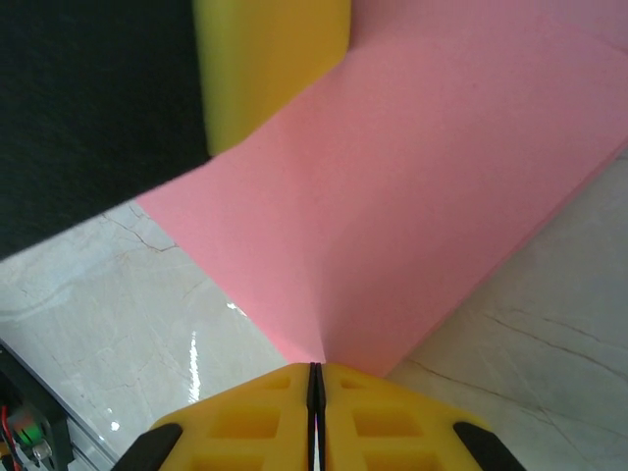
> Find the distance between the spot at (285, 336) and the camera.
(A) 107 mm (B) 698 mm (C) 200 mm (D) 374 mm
A
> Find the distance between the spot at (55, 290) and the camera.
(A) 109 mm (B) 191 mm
B
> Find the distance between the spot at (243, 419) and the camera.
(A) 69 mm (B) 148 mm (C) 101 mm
A
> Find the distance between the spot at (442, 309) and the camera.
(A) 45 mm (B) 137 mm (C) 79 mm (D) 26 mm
C
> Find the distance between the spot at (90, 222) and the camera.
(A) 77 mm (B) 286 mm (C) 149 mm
C
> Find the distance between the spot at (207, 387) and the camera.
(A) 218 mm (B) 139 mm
B
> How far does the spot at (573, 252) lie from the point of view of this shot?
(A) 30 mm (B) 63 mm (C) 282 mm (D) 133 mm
B
